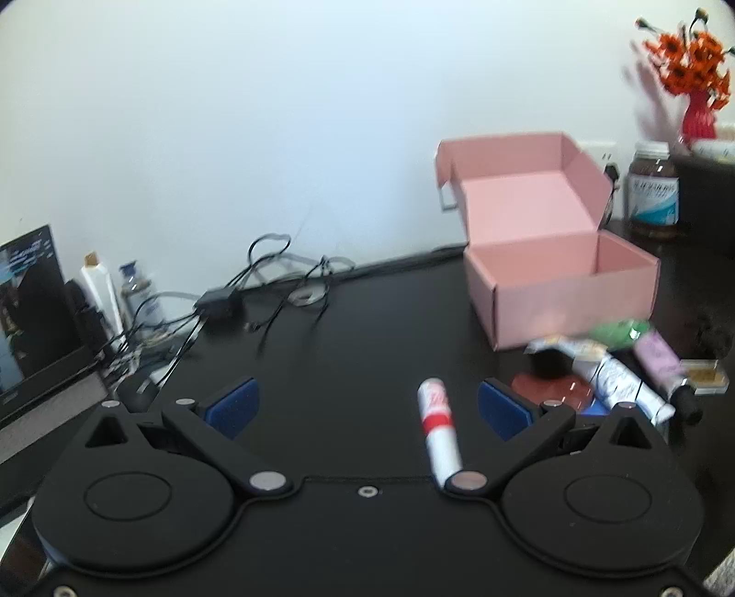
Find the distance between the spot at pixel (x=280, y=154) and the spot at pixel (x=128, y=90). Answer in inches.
14

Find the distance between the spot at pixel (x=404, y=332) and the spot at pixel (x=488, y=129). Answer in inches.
16

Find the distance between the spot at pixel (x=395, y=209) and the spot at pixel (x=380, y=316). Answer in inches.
10

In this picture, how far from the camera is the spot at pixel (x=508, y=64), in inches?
19

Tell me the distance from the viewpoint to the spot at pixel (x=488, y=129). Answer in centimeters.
52

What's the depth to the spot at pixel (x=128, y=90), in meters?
0.43

